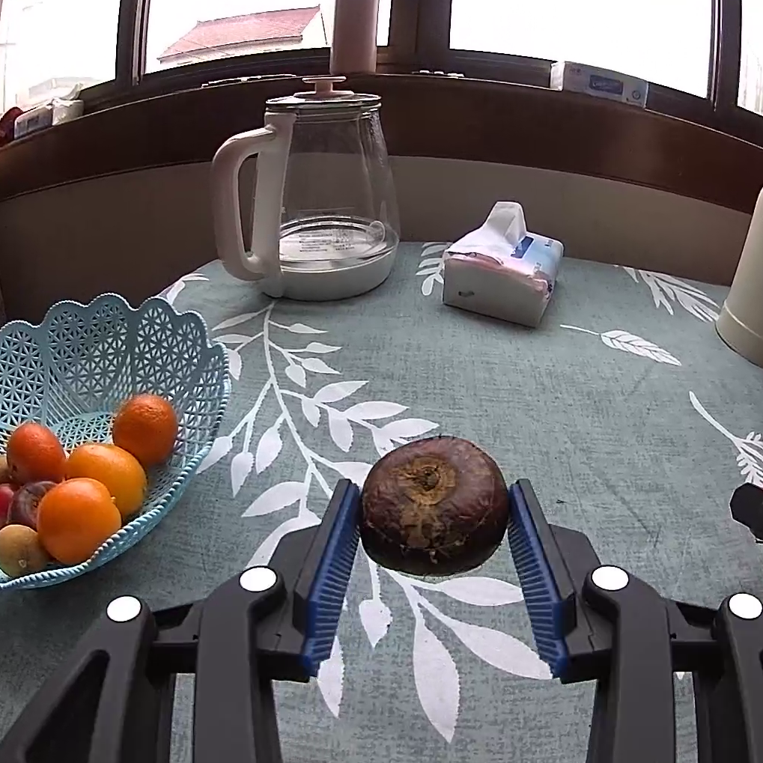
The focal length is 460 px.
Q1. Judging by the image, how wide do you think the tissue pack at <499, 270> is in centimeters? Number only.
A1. 9.9

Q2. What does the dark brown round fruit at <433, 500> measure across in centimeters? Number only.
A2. 3.7

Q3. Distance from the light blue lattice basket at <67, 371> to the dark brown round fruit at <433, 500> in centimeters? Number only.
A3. 28.4

